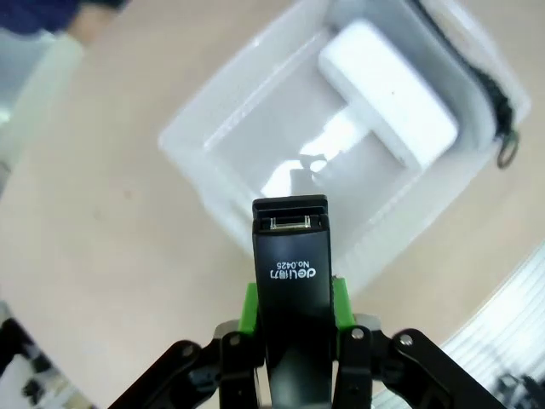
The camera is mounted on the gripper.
> I'm trying to figure out if the white box at pixel (x=389, y=93) or the surface at (x=160, y=225) is closer to the camera. Which?
The white box at pixel (x=389, y=93) is nearer the lens.
> Guess how far the stapler at pixel (x=291, y=273) is from the lens. Give it in mm.
Close to 110 millimeters.
> Work out how far the basket at pixel (x=215, y=175) is from the camera's viewpoint. Give it in mm.
Maybe 287 millimeters.
> Depth reading at the surface at (x=57, y=315), in mm?
381 millimeters or so.
> Determine the additional camera distance of the surface at (x=91, y=72) over the surface at (x=354, y=325). Give it in mm.
214 millimeters, approximately.
